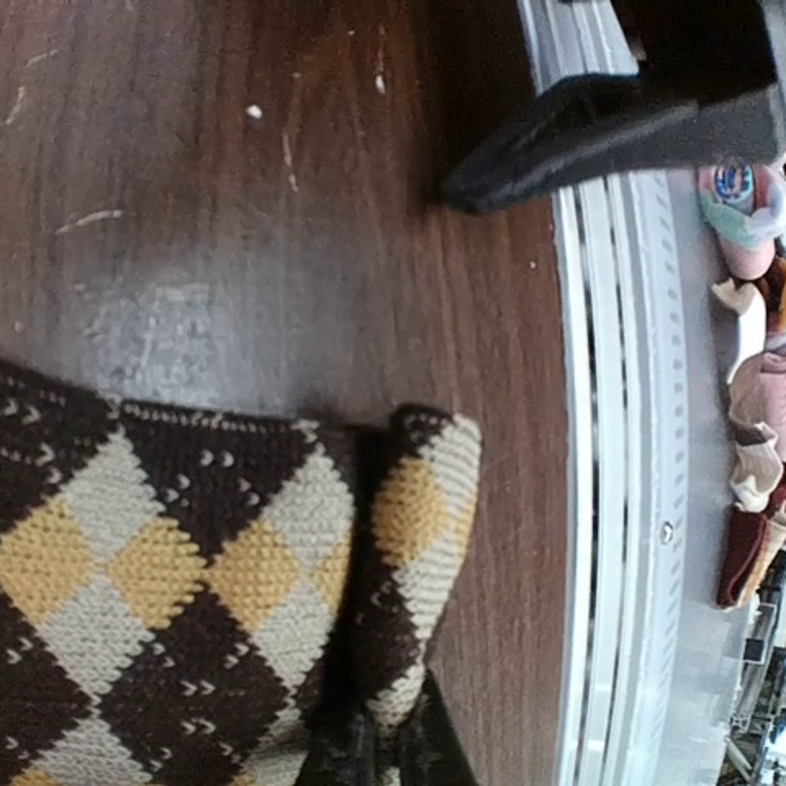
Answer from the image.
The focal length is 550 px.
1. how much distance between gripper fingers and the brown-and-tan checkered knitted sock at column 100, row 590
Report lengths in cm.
5.8 centimetres, roughly.
